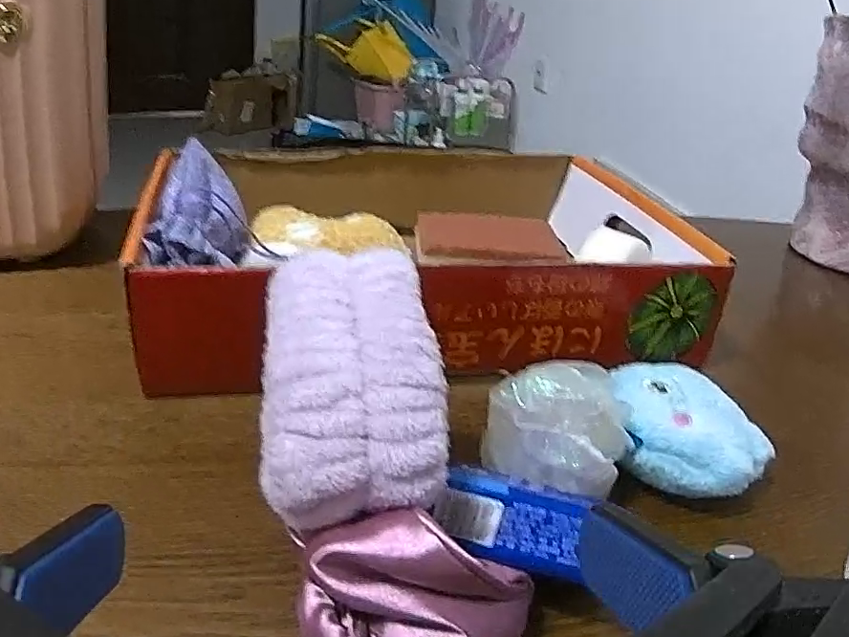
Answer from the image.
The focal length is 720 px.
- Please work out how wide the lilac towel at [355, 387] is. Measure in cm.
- 5.4 cm.
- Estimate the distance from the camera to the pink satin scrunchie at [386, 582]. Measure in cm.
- 19.8 cm.
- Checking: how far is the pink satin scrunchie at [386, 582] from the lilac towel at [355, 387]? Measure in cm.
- 5.7 cm.
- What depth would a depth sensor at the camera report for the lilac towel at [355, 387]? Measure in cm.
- 20.5 cm.
